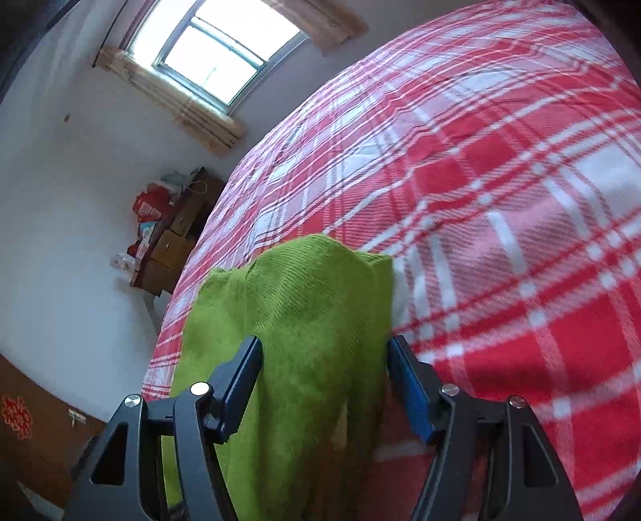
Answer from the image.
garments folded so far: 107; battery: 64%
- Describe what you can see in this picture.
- Your black gripper is at a piece of green knitted fabric on a bed with a red and white plaid cover, with a curtained window and a wooden chest of drawers in the background.
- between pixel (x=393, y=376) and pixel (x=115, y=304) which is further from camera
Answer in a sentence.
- As for pixel (x=393, y=376) and pixel (x=115, y=304), the farther away is pixel (x=115, y=304).
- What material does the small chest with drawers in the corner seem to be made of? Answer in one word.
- Wood
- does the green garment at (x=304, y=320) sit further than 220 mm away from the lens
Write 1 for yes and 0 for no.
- 0
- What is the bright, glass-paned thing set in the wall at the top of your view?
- It is a window with curtains at its sides.
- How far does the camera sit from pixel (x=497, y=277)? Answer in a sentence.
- The depth of pixel (x=497, y=277) is 85 mm.
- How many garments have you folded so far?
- I have folded 107 garments so far.
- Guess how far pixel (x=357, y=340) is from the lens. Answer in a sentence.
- The camera sees pixel (x=357, y=340) at a depth of 104 mm.
